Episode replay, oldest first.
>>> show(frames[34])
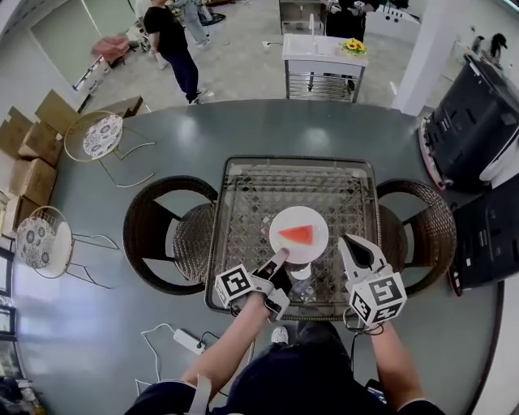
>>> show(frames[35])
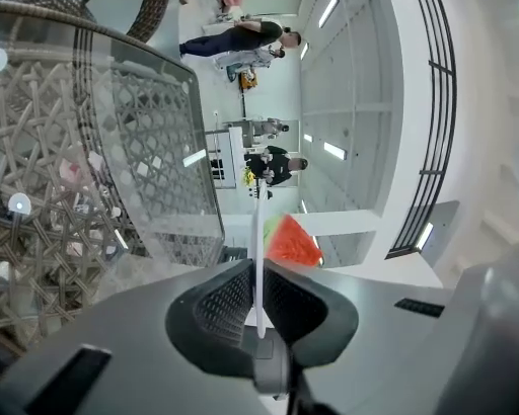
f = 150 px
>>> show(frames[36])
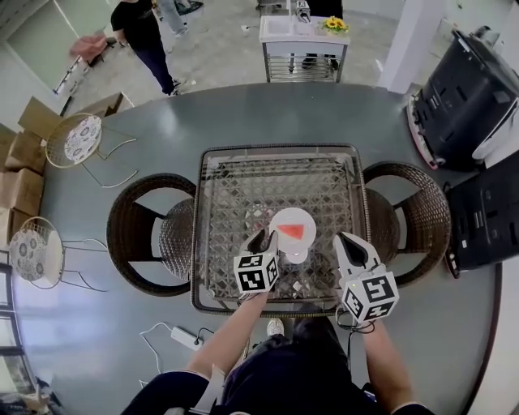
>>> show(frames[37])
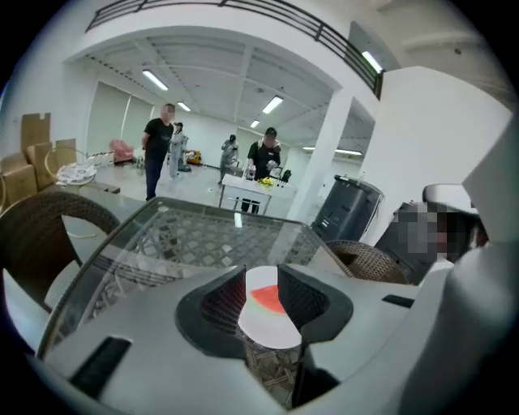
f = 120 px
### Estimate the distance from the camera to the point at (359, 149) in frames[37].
That's 2965 millimetres.

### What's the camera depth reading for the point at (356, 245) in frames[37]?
It's 512 millimetres away.

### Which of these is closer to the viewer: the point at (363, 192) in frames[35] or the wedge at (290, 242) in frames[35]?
the wedge at (290, 242) in frames[35]

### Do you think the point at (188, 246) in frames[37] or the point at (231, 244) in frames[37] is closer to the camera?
The point at (188, 246) in frames[37].

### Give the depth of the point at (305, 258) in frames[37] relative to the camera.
Roughly 310 millimetres.

